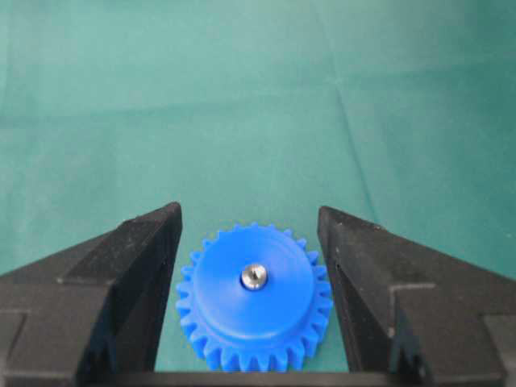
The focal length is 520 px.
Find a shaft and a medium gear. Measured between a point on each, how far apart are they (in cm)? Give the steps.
Shaft: at (253, 276), depth ~ 25.1 cm
Medium gear: at (255, 302), depth ~ 24.6 cm
Offset across the image ~ 1.1 cm
Depth offset = 25.1 - 24.6 = 0.5 cm
Straight-line distance = sqrt(offset across the image**2 + depth offset**2) = sqrt(1.1**2 + 0.5**2) = 1.2 cm
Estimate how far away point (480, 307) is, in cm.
8.7
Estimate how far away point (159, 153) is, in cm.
34.9
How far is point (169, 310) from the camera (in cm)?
29.1
